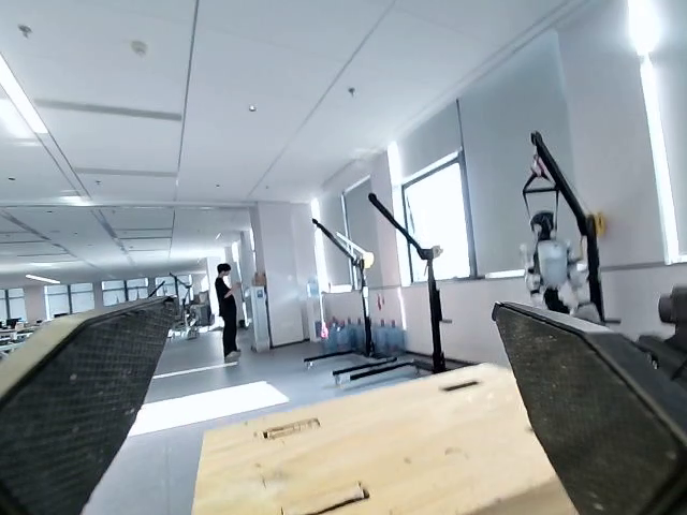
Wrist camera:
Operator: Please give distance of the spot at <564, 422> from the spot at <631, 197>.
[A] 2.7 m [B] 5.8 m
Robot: [A] 2.7 m
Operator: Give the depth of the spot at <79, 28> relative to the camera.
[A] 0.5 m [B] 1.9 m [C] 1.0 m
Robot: [B] 1.9 m
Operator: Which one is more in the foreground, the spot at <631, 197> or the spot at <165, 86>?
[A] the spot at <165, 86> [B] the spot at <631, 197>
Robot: [B] the spot at <631, 197>
